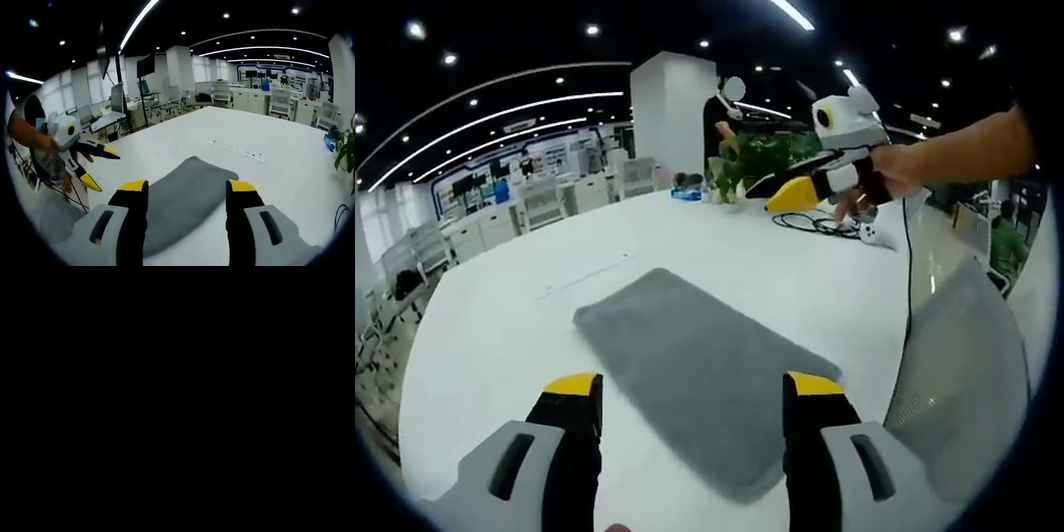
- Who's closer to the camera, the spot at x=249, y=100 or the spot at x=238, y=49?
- The spot at x=249, y=100 is closest.
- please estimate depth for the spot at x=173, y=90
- Somewhere near 3.6 m.
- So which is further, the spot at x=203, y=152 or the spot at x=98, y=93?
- Probably the spot at x=98, y=93.
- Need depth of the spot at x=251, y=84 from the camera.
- I'd estimate 5.0 m.
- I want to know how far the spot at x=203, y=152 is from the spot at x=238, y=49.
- They're about 5.7 m apart.
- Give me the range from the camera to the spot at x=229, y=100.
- Approximately 2.7 m.
